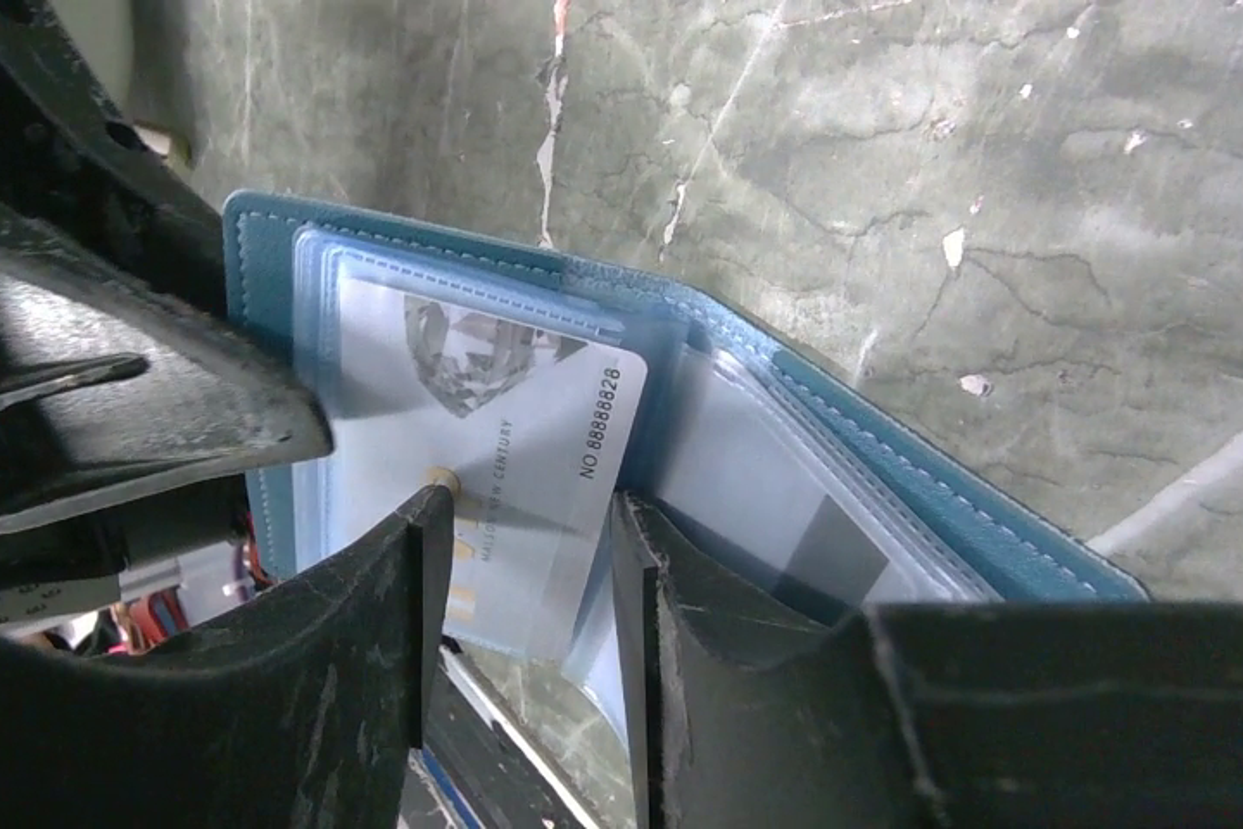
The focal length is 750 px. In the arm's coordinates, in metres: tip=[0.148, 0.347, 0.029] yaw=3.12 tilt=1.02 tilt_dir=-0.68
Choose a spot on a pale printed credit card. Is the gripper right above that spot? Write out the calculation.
Pale printed credit card: at (484, 406)
Going straight down, the gripper lands at: (532, 504)
Gap right in the picture ~ 0.000 m
Gap up in the picture ~ 0.022 m
Picture right, in the arm's axes = (cos(yaw), sin(yaw)) = (cos(3.12), sin(3.12)) = (-1.000, 0.022)
Picture up, in the arm's axes = (-sin(yaw), cos(yaw)) = (-0.022, -1.000)
Move = gap right * picture right + gap up * picture up = 0.000 * (-1.000, 0.022) + 0.022 * (-0.022, -1.000) = (0.000, -0.022) m
New position = tip + move = (0.148, 0.347) + (0.000, -0.022) = (0.148, 0.325) m
Distance to move = sqrt(0.000**2 + (-0.022)**2) = 0.022 m
Lined up (within 0.02 m)? 0.022 >= 0.02, so no
